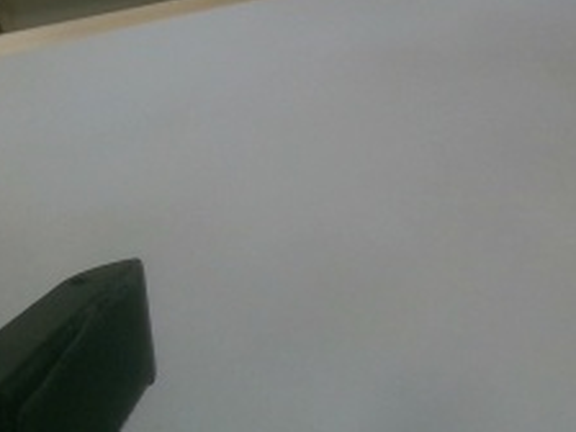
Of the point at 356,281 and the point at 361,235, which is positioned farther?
the point at 361,235

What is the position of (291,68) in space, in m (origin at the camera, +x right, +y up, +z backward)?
(0.004, 0.096, -0.369)

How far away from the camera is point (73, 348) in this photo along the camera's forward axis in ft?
0.247

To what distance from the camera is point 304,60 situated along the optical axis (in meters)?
0.379

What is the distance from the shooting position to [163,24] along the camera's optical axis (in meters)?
0.433

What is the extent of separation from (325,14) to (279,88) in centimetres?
14.2

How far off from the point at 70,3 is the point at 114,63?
124.4 cm

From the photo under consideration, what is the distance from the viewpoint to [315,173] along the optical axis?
0.270 metres

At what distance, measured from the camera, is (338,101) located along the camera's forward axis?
0.331 m

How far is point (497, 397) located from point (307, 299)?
7.4 centimetres

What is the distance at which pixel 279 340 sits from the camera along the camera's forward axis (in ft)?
0.621

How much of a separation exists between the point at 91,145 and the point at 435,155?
0.175 metres

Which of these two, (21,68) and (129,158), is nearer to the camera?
(129,158)

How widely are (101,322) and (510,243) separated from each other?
188 millimetres

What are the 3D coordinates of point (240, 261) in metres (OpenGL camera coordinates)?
(-0.018, -0.018, -0.223)

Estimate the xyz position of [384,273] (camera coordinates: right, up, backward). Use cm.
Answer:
(3.8, -2.3, -21.4)

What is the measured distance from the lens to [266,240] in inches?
9.12

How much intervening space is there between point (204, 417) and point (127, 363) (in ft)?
0.282

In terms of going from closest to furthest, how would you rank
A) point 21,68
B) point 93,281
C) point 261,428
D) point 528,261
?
point 93,281 < point 261,428 < point 528,261 < point 21,68

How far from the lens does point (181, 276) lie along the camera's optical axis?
21.6 cm

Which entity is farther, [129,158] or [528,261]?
[129,158]

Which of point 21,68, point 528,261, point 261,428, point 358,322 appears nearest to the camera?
point 261,428

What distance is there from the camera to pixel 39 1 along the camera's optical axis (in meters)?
1.420
